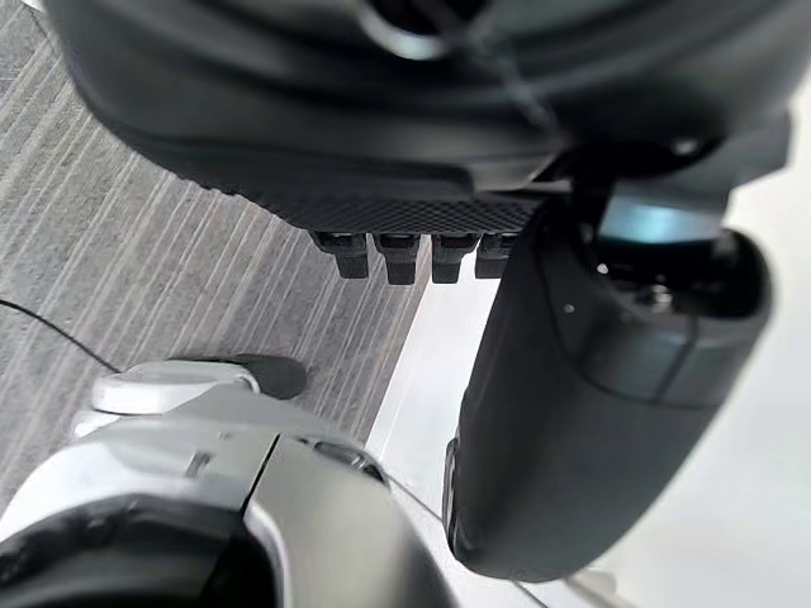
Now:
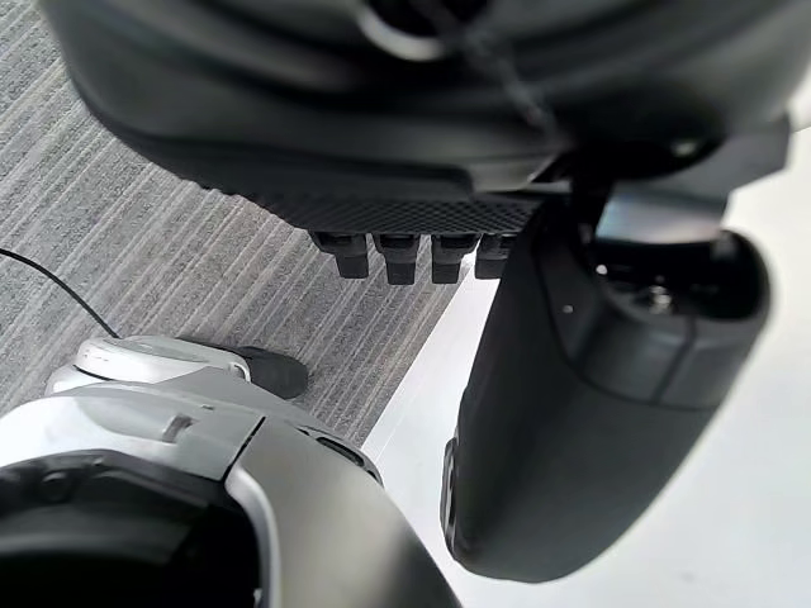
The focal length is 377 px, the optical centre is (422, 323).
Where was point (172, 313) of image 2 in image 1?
[161, 335]
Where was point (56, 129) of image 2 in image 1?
[10, 175]
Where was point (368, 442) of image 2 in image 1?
[374, 428]
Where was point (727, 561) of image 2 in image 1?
hidden
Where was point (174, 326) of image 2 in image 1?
[164, 347]
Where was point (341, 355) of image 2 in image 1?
[335, 346]
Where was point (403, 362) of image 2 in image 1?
[396, 342]
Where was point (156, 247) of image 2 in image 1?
[132, 273]
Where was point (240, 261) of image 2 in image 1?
[218, 272]
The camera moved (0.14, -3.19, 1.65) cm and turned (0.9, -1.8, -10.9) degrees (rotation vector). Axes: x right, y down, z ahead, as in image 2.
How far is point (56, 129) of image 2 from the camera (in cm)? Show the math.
Same point in image 1: (10, 175)
Lens distortion: too large to triangulate
Depth ≈ 50.1 cm
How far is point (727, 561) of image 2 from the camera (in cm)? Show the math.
Same point in image 1: hidden, so can't triangulate
Depth ≈ 16.7 cm
